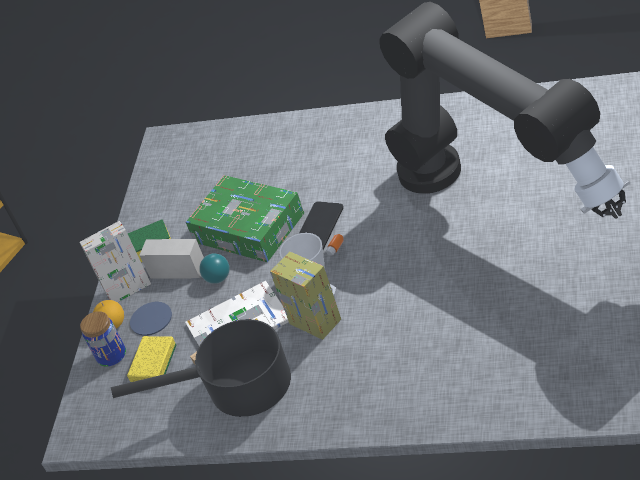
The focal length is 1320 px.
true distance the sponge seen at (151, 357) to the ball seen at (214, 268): 0.24 metres
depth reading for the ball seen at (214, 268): 2.79 metres
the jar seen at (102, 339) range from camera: 2.67 metres
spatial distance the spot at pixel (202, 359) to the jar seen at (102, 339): 0.23 metres
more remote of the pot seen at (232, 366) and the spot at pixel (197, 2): the spot at pixel (197, 2)
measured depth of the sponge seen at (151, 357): 2.69 metres
